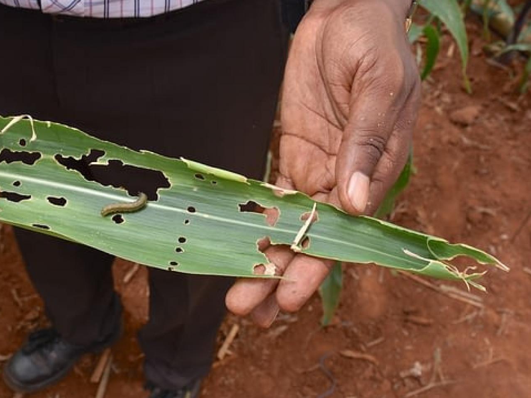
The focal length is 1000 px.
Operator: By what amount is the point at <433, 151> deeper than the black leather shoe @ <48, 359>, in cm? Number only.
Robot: 33
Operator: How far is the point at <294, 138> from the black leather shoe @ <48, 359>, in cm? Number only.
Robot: 74
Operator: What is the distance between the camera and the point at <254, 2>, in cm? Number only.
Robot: 112
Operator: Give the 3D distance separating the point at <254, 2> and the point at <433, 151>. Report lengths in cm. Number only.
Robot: 98
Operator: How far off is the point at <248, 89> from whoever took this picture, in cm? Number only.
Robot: 119
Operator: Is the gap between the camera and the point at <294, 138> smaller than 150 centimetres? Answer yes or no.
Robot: Yes.
